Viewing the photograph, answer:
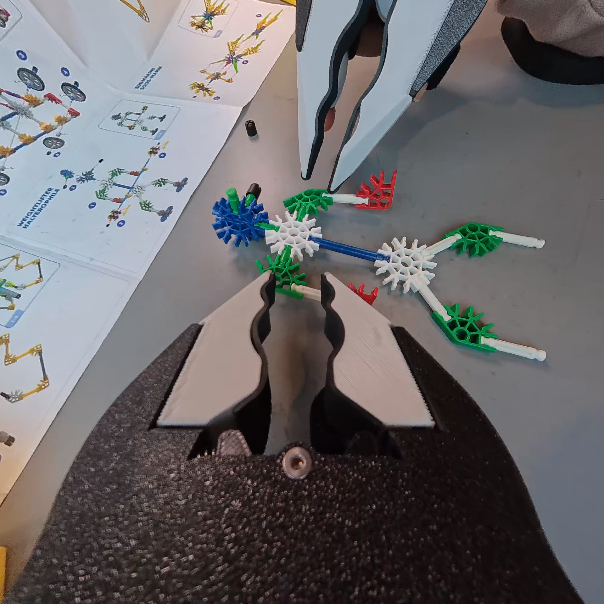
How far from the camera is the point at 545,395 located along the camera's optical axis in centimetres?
13.7

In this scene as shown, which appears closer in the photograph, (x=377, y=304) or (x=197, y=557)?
(x=197, y=557)

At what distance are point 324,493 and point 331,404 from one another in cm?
3.0

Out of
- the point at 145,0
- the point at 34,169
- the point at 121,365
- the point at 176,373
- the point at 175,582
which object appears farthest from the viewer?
the point at 145,0

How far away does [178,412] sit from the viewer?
0.215 ft

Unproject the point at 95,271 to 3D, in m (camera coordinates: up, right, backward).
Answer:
(0.023, -0.157, -0.192)

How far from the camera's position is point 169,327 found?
17.1 cm

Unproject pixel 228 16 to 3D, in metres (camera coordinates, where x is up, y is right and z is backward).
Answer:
(0.342, -0.088, -0.304)

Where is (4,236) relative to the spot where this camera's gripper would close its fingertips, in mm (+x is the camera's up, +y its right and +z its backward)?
(40, -247, -57)

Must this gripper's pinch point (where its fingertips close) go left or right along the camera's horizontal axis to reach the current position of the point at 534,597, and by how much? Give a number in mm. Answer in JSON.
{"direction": "right", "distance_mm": 34}

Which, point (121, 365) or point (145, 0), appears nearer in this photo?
point (121, 365)

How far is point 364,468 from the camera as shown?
5.1cm

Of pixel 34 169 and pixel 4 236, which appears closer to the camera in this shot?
pixel 4 236

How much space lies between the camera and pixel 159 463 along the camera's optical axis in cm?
5.5

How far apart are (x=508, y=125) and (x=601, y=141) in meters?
0.064

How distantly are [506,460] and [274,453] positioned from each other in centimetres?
11.5

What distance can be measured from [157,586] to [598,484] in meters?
0.189

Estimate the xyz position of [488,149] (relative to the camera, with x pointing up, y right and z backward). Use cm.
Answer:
(12.1, 14.8, -20.1)

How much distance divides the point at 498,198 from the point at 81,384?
312mm

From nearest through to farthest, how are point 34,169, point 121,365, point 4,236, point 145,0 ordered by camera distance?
point 121,365
point 4,236
point 34,169
point 145,0

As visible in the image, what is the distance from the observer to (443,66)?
0.141 meters

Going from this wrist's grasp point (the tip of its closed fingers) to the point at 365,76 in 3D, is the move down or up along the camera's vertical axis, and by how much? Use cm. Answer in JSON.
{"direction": "up", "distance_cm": 20.5}

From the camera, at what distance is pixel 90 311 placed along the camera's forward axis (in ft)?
0.590

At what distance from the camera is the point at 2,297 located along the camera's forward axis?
18.8 cm

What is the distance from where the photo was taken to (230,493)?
0.156 feet

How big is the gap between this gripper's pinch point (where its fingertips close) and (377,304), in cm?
5.3

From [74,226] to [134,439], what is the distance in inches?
9.13
